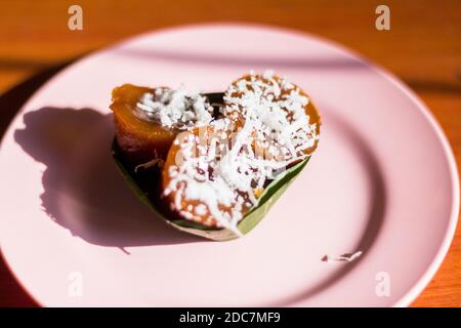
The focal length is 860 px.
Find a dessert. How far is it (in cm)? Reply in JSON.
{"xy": [215, 151], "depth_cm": 33.4}
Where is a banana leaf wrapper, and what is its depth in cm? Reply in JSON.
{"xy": [198, 228], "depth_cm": 33.3}
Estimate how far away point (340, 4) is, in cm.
49.9
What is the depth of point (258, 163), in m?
0.338
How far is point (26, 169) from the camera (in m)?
0.368
